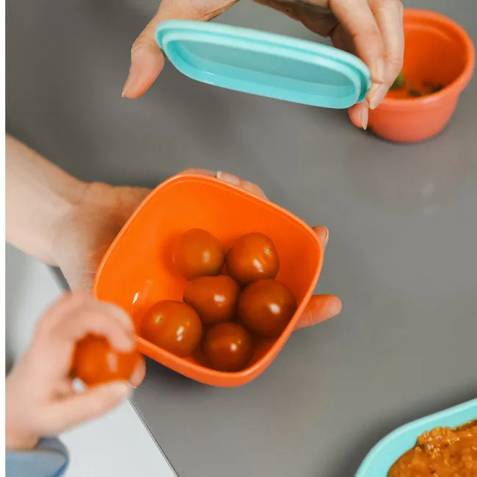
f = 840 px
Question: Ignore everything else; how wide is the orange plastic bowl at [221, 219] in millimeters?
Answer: ~122 millimetres.

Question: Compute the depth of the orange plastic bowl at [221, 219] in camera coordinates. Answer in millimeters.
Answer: ~510 millimetres.

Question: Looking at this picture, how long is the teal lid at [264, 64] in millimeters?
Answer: ~117 millimetres.

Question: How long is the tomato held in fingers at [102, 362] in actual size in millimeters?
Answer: ~32 millimetres.

